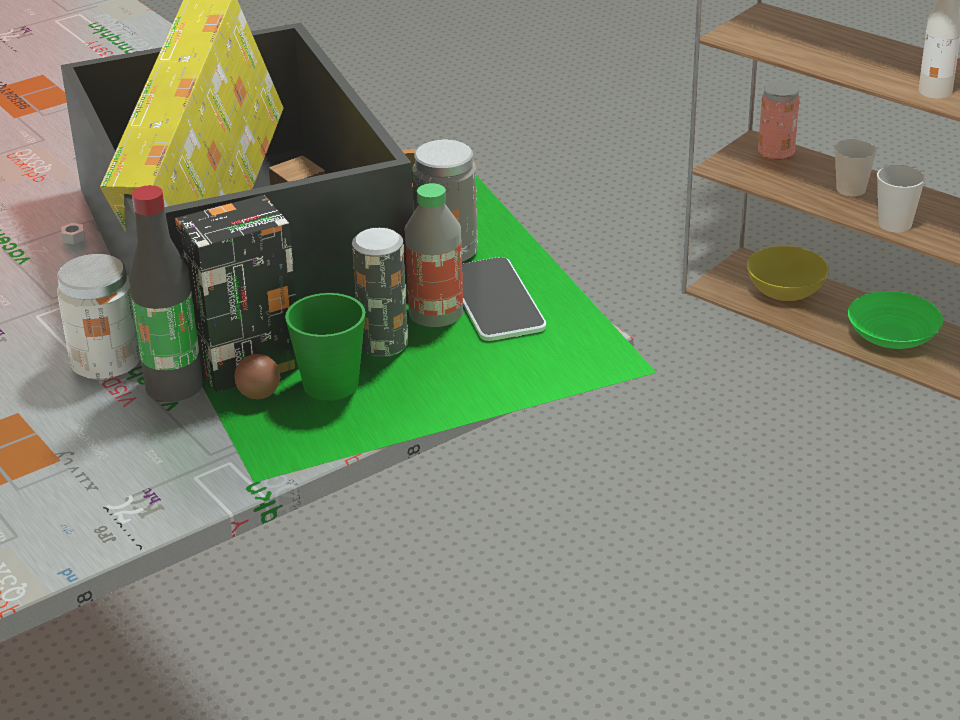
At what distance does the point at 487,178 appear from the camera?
13.867 feet

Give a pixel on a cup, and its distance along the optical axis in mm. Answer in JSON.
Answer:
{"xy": [327, 343], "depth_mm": 1823}

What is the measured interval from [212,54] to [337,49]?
287.4 centimetres

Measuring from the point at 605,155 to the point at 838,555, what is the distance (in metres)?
1.494

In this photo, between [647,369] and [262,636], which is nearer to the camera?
[647,369]

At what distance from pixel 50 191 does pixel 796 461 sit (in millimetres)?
1590

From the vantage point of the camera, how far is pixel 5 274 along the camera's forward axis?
2.096 m

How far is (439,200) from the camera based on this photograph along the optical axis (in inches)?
75.52

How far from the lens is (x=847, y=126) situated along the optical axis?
173.55 inches

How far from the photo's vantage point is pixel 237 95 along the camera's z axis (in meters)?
2.064

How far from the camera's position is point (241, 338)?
6.142ft

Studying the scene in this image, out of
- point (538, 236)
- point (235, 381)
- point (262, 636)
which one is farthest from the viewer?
point (538, 236)

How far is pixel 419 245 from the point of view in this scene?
1932 millimetres

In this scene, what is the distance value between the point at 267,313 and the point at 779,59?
1787mm

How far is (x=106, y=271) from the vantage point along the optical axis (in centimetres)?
187.4

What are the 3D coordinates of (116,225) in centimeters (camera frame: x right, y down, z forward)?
(-40.4, -15.0, 201.3)

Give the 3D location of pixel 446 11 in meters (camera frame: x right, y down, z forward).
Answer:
(-0.093, -0.966, 5.021)
